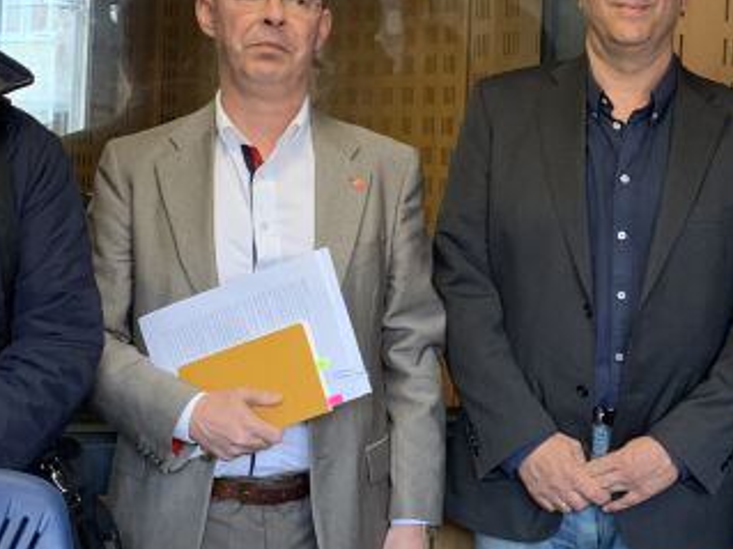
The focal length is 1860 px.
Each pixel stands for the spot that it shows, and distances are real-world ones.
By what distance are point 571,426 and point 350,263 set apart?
1.66ft

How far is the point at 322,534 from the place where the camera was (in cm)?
340

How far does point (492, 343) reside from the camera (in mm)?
3464

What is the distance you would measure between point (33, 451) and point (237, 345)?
0.42 meters

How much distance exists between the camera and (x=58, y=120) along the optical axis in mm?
3818

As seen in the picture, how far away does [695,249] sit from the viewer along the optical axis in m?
3.47

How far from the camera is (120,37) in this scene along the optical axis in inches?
151

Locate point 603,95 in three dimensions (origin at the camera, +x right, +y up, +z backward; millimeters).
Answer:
(448, 343, -3541)

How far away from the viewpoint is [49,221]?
3183mm

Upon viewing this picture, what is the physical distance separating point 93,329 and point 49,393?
15 cm

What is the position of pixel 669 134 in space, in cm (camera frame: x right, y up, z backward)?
(58, 27, -353)

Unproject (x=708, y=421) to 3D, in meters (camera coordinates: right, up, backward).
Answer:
(0.63, -0.27, -3.40)

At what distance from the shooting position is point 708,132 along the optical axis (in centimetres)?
352

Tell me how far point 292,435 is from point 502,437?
0.37 metres

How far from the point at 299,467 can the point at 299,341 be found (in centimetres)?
26

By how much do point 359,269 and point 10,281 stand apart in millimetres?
648

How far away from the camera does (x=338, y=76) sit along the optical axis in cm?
398

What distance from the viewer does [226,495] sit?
3403 mm
